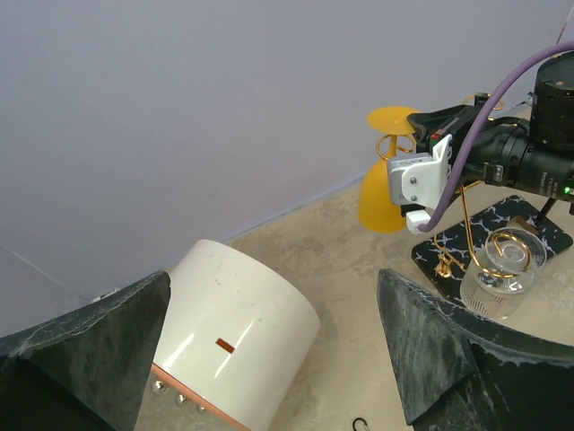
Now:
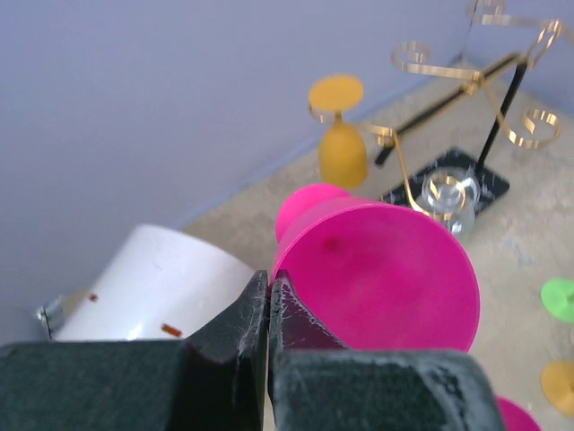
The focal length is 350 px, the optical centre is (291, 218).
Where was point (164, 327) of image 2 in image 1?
[219, 341]
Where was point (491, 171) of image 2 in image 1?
[554, 225]
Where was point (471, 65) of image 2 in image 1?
hidden
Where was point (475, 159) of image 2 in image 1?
[537, 210]
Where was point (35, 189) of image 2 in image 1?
[113, 191]
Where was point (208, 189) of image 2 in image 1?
[263, 206]
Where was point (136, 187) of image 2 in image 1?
[199, 198]
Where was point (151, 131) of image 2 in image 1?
[220, 149]
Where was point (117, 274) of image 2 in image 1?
[179, 283]
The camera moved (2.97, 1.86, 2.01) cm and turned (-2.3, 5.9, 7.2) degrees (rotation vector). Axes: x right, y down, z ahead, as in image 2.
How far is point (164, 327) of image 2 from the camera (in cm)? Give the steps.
Same point in image 1: (219, 341)
Lens distortion: small
With the camera's turn undone = (219, 341) rotated by (2.3, -5.9, -7.2) degrees = (197, 339)
Disparity in x = 197 - 164 = 33 px
Pixels from centre = 197 - 291 = -94 px
Depth = (focal length · move right - pixels from centre · move ahead) / disparity = (350 · 2.97 - (-94) · 2.01) / 33 = (1039.5 - (-188.94)) / 33 = 1228.44 / 33 = 37.2 cm
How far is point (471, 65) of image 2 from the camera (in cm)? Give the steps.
Same point in image 1: hidden, so can't triangulate
Depth ≈ 89.7 cm
